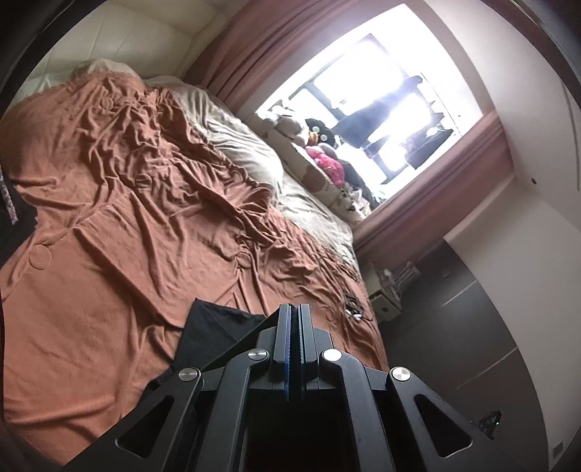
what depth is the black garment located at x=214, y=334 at Depth: 417 millimetres.
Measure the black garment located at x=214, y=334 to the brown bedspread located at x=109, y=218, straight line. Just about 351 millimetres.
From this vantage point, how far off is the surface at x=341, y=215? I'd estimate 1806 millimetres.
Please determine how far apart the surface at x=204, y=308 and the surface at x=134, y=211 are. About 297 millimetres apart.
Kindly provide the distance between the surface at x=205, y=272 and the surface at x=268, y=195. That's roughly 468 millimetres.
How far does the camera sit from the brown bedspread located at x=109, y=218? The camera is 370 millimetres from the brown bedspread located at x=109, y=218.
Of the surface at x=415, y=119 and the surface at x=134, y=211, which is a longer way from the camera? Looks like the surface at x=415, y=119.
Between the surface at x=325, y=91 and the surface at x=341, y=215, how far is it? My estimate is 1433 millimetres.
